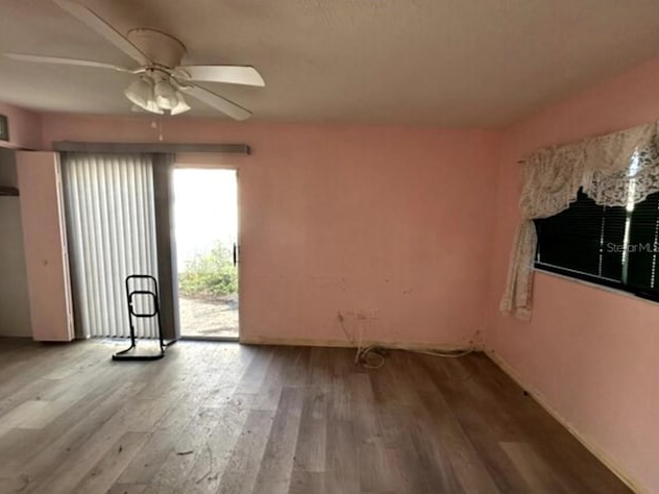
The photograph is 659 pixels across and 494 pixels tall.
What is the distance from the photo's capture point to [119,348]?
11.5 ft

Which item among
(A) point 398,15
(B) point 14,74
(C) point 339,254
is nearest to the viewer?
(A) point 398,15

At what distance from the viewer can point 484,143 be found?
3417 millimetres

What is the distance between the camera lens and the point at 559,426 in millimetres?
2365

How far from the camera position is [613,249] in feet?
6.84

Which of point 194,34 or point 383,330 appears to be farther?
point 383,330

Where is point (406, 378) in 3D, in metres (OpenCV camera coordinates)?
(0.69, 1.19, 3.00)

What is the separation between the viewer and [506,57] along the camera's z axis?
1841 millimetres

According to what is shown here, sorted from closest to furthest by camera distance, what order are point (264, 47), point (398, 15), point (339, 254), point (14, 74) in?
point (398, 15)
point (264, 47)
point (14, 74)
point (339, 254)

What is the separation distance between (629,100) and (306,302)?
3013 millimetres

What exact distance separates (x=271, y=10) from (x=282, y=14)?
0.05 m

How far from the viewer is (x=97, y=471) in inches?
73.6

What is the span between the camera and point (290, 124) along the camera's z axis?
135 inches

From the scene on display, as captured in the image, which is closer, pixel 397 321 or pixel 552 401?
pixel 552 401

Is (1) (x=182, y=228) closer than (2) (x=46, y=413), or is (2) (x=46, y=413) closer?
(2) (x=46, y=413)

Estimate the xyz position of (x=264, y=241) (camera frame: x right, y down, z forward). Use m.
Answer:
(-0.70, -0.06, 3.58)

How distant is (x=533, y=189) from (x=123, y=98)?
342cm

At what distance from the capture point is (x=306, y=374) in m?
3.04

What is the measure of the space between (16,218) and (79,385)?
212cm

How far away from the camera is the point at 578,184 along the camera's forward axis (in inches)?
87.7

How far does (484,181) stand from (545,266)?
3.67 feet

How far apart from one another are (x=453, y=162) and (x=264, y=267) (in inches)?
89.6

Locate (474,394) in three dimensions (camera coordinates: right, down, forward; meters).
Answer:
(1.20, 1.22, 2.76)
